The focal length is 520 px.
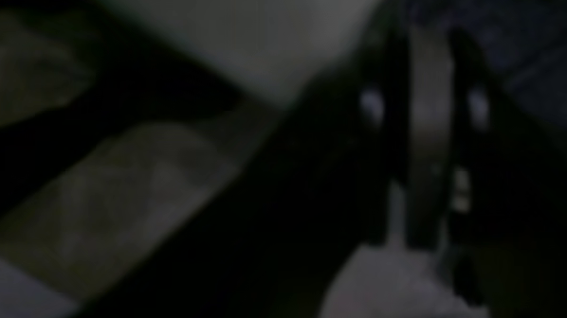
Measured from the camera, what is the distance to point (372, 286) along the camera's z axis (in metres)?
1.134

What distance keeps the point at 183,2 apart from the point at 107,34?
92.1 centimetres

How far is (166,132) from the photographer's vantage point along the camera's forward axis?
1071 mm

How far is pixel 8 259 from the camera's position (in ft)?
4.208

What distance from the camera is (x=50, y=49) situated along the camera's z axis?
1.047 m

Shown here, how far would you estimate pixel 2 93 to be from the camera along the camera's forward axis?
1.120 meters

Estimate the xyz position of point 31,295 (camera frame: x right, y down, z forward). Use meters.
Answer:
(-0.519, 0.285, 1.309)

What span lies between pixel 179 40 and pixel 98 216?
110.0 centimetres

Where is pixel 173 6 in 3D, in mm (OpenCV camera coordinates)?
(-28, -41, 143)

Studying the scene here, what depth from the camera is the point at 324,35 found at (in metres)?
0.132

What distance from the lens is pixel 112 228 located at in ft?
3.906

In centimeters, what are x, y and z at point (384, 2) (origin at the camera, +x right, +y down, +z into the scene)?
(2.5, -3.9, 12.3)

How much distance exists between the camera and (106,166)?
3.716 feet

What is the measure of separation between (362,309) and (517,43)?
3.650 feet

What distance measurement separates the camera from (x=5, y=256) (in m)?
1.282
